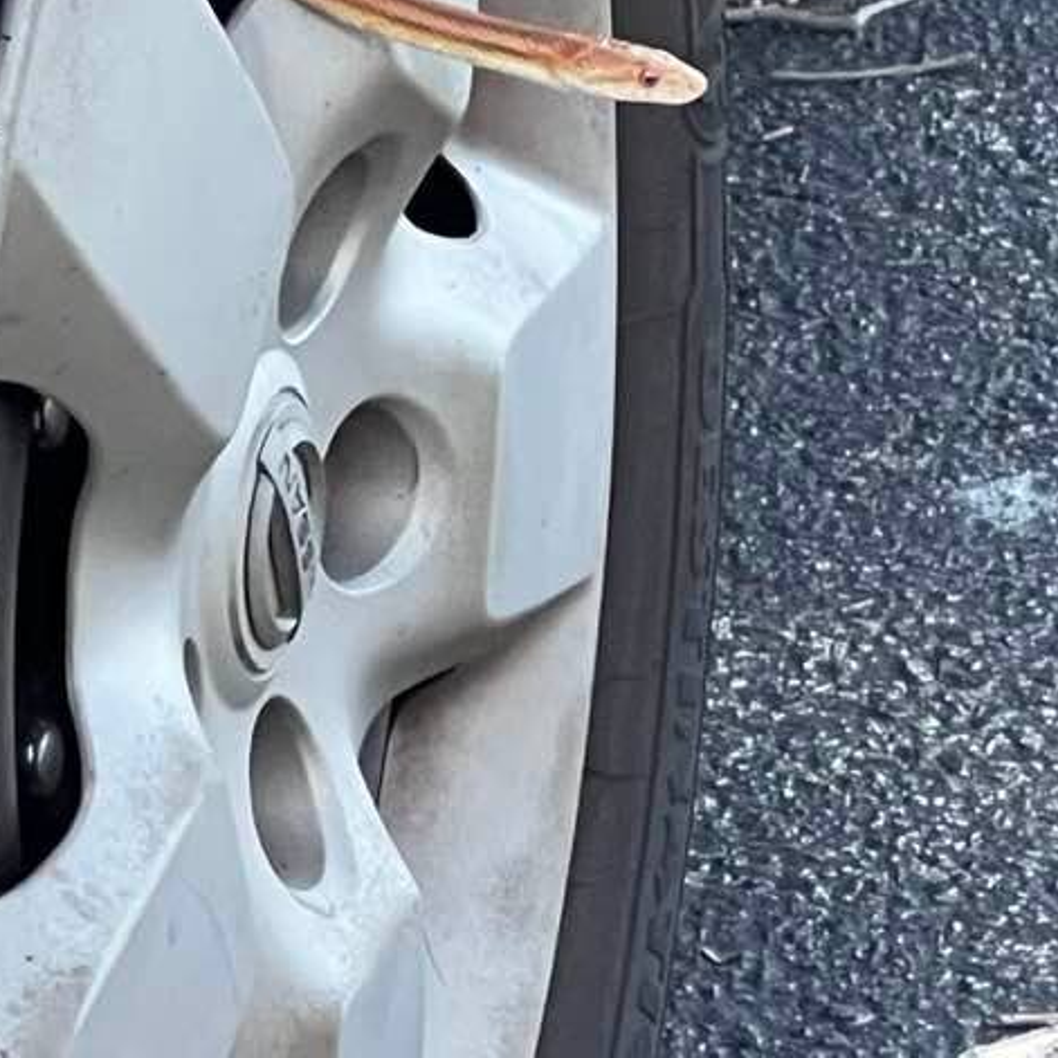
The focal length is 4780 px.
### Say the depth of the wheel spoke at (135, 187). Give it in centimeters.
87.0

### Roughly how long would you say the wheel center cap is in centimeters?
5.3

